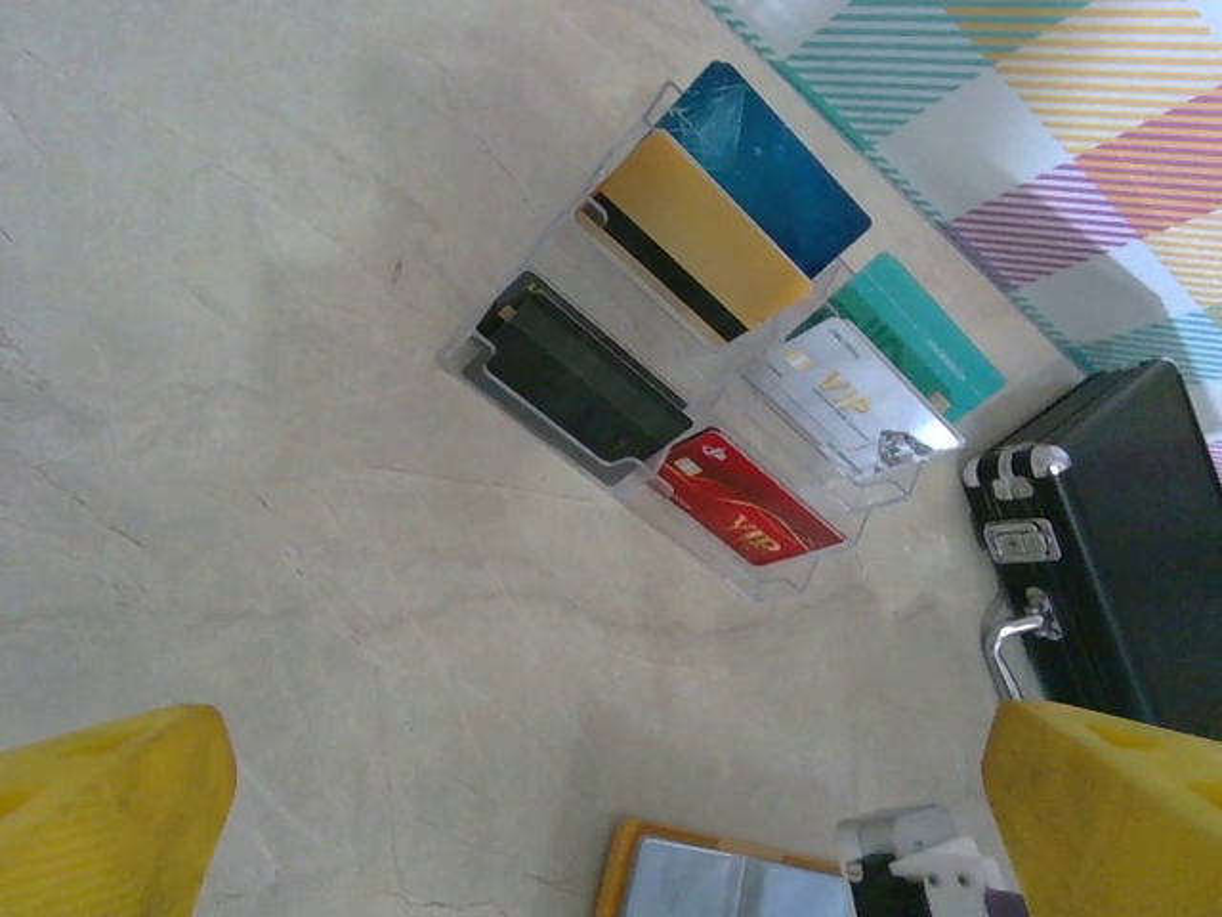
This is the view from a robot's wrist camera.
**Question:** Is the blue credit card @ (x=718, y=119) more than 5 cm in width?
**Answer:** No.

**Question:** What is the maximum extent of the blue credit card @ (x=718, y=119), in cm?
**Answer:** Approx. 8.6 cm.

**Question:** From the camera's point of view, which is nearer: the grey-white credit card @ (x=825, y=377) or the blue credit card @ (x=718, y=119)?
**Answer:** The blue credit card.

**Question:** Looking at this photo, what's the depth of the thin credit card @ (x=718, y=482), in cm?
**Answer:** Approx. 33.6 cm.

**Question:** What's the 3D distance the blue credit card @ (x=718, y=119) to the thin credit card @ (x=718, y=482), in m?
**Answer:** Approx. 0.149 m.

